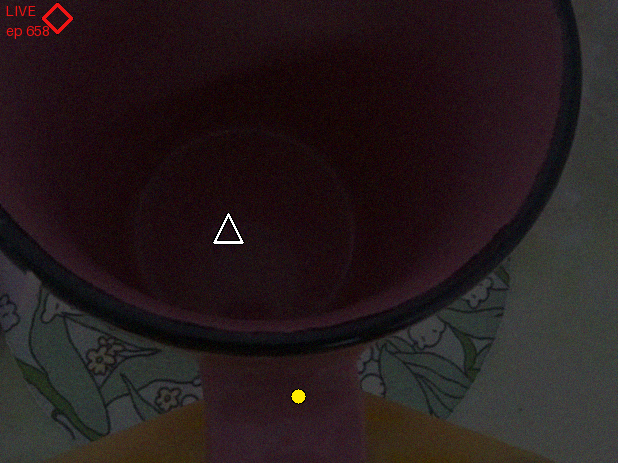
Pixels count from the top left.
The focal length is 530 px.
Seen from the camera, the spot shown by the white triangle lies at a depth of 139 millimeters.
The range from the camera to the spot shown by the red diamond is 82 millimeters.
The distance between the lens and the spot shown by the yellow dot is 63 millimeters.
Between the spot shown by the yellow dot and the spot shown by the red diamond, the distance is 70 millimeters.
